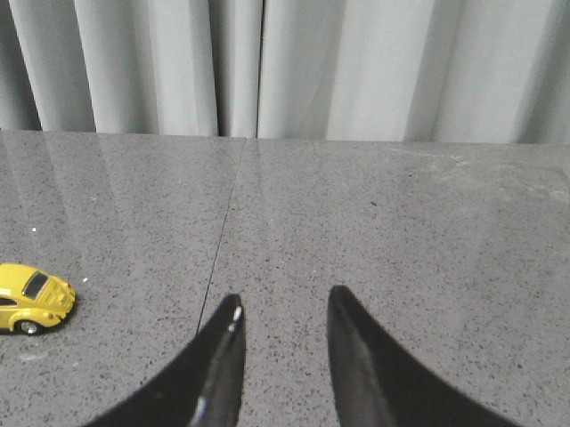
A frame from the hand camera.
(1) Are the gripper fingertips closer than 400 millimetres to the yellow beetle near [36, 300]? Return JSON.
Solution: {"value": true}
